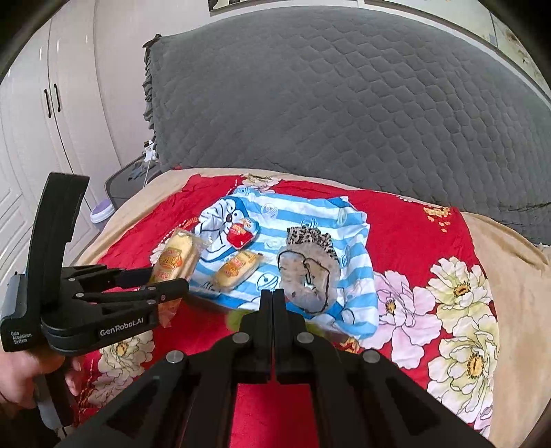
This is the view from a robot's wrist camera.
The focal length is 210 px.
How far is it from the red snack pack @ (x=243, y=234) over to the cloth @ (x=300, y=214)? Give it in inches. 5 in
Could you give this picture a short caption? Wrapped items on a flowery red bed cover, seen past a black gripper.
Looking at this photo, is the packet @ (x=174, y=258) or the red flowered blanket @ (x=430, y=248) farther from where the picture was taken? the red flowered blanket
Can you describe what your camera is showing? My camera shows a bed with a red floral cover and a grey headboard, with a few wrapped items on a blue-and-white striped surface and black gripper parts in the foreground.
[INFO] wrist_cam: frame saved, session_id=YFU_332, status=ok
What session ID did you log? The session ID is YFU_332.
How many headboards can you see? I can see one headboard.
